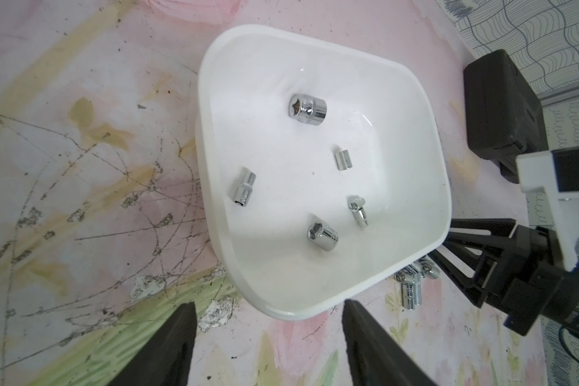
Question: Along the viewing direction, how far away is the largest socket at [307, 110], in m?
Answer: 0.212

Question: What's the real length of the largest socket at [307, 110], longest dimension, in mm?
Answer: 37

